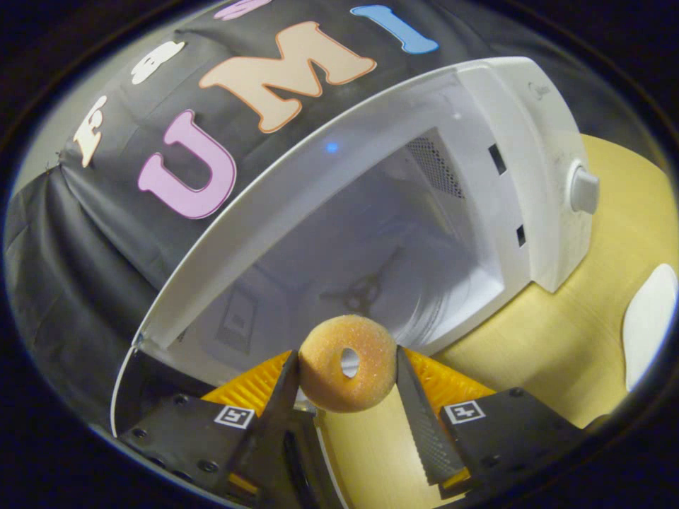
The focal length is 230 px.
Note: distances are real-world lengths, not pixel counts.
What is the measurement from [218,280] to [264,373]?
0.220ft

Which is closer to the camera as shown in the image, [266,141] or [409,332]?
[409,332]

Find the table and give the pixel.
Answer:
[541,353]

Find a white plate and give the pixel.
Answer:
(651, 322)

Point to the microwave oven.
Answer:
(527, 141)

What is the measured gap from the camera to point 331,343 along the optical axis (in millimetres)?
123

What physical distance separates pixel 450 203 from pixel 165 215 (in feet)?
2.24

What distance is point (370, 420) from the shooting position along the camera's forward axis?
7.73 inches

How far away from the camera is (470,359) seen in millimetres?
187

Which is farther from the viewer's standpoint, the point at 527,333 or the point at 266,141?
the point at 266,141

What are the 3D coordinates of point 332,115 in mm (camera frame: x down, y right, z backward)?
(-373, -19, -438)

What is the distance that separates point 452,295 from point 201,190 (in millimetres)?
602

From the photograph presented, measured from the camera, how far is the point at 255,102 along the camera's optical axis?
38.4cm

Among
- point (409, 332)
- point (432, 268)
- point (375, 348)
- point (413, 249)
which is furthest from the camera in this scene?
point (413, 249)

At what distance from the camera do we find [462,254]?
240mm

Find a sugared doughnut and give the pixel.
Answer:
(347, 374)

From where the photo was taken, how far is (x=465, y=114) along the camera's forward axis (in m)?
0.09

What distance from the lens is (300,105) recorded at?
1.350ft

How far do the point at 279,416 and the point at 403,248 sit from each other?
0.29 meters

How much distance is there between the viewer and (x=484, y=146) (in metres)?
0.10

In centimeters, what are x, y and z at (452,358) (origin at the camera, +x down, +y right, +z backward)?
(13.0, 12.5, -20.3)
